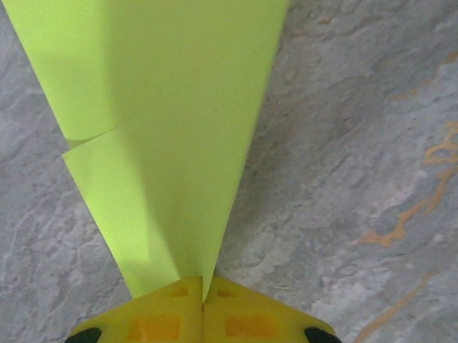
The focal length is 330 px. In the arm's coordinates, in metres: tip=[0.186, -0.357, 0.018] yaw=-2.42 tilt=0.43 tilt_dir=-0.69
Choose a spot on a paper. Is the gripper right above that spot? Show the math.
Paper: at (168, 123)
Spot straight below the gripper: (201, 292)
Offset right in the image ≈ -0.008 m
Offset up in the image ≈ 0.048 m
Image right, in the arm's axes = (cos(yaw), sin(yaw)) = (cos(-2.42), sin(-2.42)) = (-0.751, -0.661)
Image up, in the arm's axes = (-sin(yaw), cos(yaw)) = (0.661, -0.751)
Move = offset right · image right + offset up · image up = -0.008 · (-0.751, -0.661) + 0.048 · (0.661, -0.751) = (0.038, -0.031) m
New position = tip + move = (0.186, -0.357) + (0.038, -0.031) = (0.224, -0.388) m
Distance to move = √(0.038² + (-0.031)²) = 0.049 m
Lined up (within 0.02 m)? 0.049 ≥ 0.02, so no
